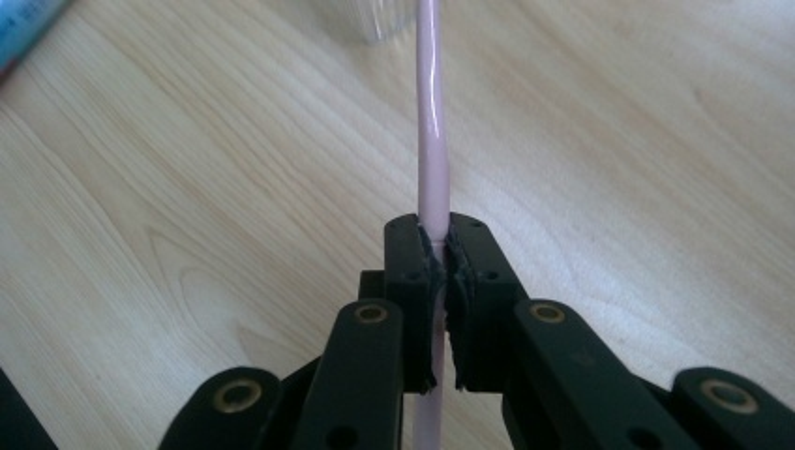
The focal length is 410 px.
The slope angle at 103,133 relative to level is 0 deg.
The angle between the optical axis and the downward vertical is 12 deg.
